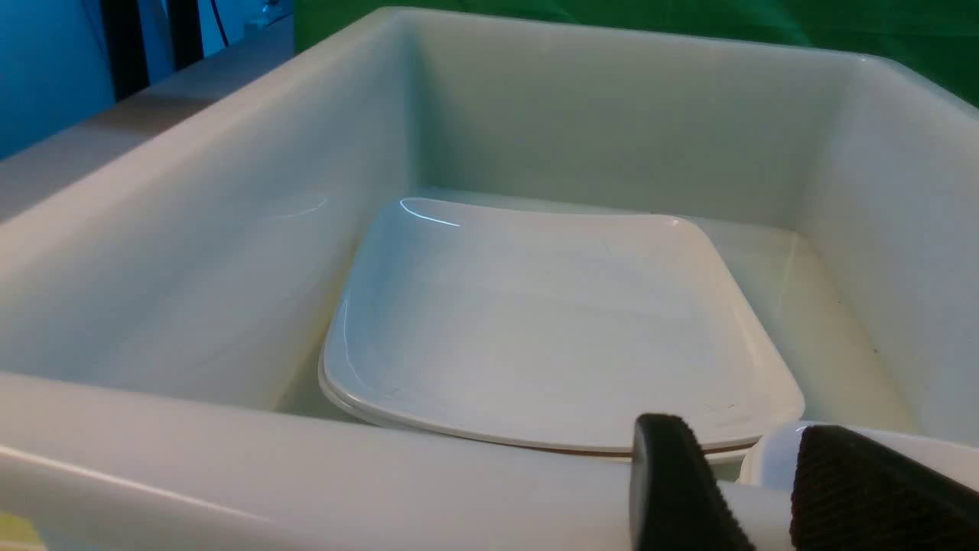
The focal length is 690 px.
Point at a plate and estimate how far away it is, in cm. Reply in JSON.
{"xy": [531, 326], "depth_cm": 39.9}
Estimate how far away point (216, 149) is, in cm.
28.8
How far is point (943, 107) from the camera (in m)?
0.421
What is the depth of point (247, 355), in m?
0.317
